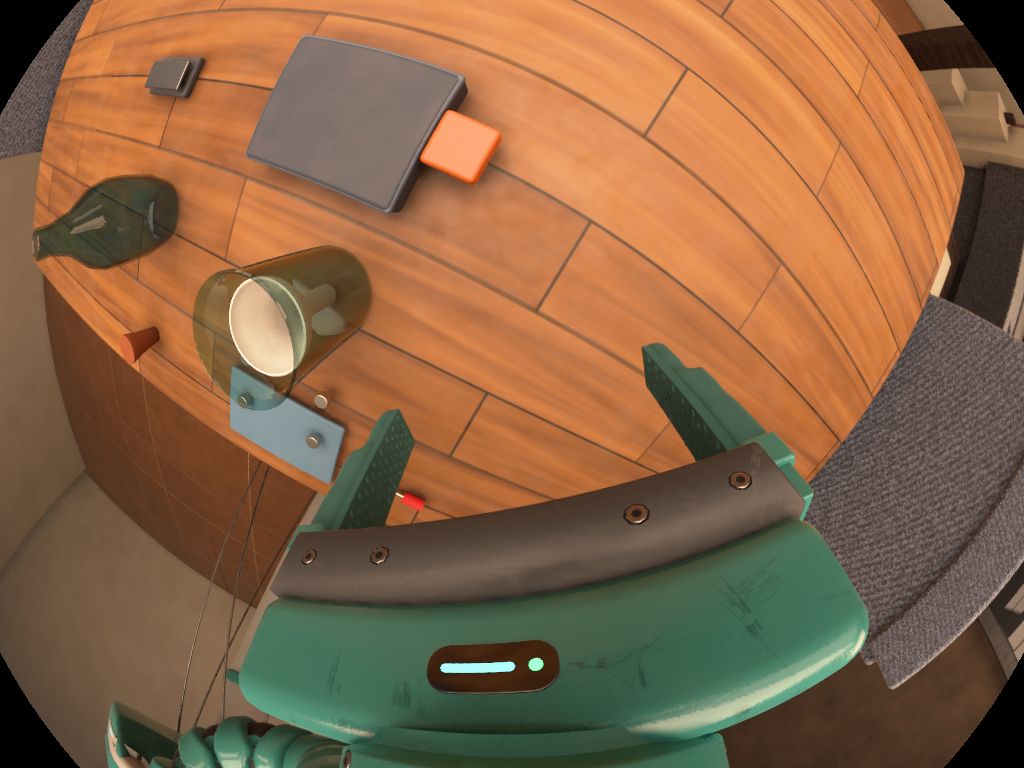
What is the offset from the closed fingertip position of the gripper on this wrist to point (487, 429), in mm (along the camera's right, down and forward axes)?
(-29, 40, 195)

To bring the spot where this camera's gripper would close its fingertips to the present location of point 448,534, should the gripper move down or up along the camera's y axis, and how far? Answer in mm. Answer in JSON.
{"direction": "down", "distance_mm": 24}

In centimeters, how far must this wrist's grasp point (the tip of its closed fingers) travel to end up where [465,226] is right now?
17.5

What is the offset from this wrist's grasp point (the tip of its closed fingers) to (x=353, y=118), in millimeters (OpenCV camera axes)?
(-121, -201, 33)

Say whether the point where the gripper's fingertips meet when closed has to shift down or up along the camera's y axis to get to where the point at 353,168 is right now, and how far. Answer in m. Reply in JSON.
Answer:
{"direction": "up", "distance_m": 0.165}

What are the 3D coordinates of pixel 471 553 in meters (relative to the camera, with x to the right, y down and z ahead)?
(-0.007, 0.031, 0.058)

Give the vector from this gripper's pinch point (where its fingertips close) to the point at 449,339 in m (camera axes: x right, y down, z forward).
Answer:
(-0.060, -0.045, 0.151)

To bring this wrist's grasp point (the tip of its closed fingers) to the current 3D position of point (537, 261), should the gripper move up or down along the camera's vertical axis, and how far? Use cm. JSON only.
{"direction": "up", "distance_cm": 10.6}

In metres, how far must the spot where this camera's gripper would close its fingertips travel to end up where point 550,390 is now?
0.18

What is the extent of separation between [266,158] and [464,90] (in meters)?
0.17

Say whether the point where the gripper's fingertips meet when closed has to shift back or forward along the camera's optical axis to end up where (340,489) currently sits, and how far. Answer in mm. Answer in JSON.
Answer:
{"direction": "back", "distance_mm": 46}

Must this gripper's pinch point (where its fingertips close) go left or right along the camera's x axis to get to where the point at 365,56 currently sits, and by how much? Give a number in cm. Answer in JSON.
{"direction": "left", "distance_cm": 11.3}

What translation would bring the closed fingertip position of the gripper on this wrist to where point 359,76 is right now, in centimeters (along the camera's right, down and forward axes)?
(-11.7, -23.4, 1.6)

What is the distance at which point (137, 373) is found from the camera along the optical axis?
1176 millimetres

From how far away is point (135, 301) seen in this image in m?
0.27

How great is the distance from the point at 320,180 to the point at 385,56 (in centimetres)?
10.9

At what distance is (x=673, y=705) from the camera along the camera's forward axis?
0.03 metres

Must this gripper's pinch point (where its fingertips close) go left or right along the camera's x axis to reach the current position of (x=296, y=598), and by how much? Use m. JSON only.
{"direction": "left", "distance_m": 0.051}

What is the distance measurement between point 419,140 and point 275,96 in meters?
0.14

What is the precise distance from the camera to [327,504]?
0.10 m
